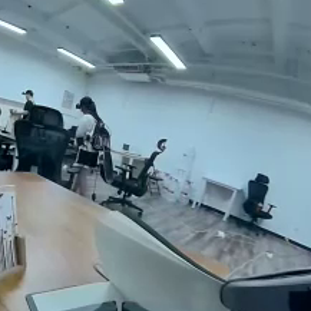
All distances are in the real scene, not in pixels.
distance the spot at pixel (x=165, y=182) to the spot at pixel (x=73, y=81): 13 feet
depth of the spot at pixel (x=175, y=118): 19 feet
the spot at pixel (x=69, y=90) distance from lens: 20 feet
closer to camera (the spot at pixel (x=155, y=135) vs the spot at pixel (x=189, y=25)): the spot at pixel (x=189, y=25)
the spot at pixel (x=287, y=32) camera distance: 11 feet
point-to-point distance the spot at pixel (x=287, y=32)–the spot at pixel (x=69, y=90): 18 feet
